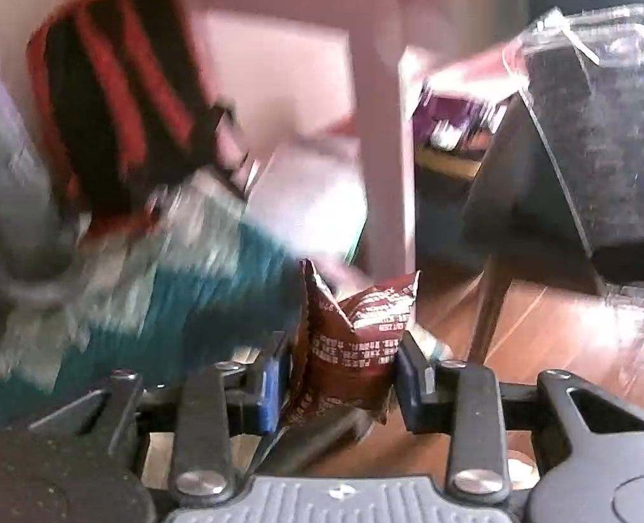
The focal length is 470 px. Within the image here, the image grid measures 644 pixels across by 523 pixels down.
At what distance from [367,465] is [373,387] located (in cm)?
73.6

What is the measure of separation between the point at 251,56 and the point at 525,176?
0.600 meters

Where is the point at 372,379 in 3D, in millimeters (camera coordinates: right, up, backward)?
(13, -32, -126)

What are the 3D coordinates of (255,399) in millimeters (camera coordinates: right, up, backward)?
(-14, -29, -97)

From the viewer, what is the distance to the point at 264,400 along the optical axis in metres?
0.098

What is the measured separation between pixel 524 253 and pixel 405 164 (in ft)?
0.554

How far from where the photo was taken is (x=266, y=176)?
36.49 inches

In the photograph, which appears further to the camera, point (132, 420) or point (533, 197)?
point (533, 197)

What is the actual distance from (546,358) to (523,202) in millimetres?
515

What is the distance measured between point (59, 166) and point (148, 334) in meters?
0.313

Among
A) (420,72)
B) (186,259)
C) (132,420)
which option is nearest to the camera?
(132,420)

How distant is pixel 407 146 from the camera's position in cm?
50.9

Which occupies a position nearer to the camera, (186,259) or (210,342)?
(210,342)

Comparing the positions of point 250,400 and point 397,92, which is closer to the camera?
point 250,400

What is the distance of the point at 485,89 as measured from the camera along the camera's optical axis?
102.7 centimetres

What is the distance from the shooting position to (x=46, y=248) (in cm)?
61.7

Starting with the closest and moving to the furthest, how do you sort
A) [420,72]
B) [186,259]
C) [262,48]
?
[420,72] → [186,259] → [262,48]

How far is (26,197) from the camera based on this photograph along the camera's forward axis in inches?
22.25

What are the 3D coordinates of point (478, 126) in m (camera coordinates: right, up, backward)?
(0.321, 0.275, -0.921)

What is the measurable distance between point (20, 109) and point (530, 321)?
3.442 ft

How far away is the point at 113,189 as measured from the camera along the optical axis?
2.257 feet

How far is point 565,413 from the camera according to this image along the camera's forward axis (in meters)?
0.076

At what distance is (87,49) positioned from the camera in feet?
1.986
